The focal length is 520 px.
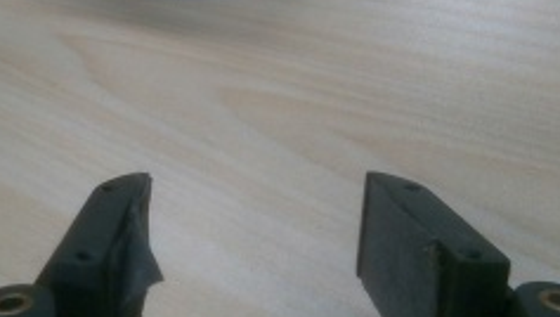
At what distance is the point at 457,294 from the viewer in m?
0.07

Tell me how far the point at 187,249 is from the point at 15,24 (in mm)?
149

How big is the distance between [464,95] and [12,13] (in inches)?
7.83

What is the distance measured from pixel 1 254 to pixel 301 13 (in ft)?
0.46

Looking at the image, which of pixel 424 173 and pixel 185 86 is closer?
pixel 424 173

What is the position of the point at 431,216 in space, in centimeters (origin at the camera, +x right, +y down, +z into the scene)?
(2.4, 0.9, 8.7)

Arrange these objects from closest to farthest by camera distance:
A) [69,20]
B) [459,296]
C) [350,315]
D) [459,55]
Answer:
[459,296], [350,315], [459,55], [69,20]

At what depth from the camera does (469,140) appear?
6.32 inches

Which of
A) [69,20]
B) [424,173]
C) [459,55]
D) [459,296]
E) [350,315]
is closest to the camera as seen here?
[459,296]

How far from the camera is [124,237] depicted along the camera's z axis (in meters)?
0.08

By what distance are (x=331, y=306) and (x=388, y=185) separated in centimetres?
5.3

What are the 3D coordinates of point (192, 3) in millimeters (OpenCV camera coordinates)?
(-37, -65, 214)

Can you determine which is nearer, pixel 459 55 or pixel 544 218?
pixel 544 218

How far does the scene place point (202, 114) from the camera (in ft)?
0.59

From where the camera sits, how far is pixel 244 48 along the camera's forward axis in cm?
19.5

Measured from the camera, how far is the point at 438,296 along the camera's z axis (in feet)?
0.25

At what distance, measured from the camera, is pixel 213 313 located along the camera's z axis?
0.14 metres

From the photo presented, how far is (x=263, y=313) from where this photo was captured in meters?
0.14

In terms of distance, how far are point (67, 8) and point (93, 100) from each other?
6.3cm

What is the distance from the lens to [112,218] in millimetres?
80

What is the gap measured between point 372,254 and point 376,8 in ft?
0.39

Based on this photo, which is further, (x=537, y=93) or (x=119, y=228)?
(x=537, y=93)

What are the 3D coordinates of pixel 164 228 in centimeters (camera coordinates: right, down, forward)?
(-3.6, 2.2, 15.7)
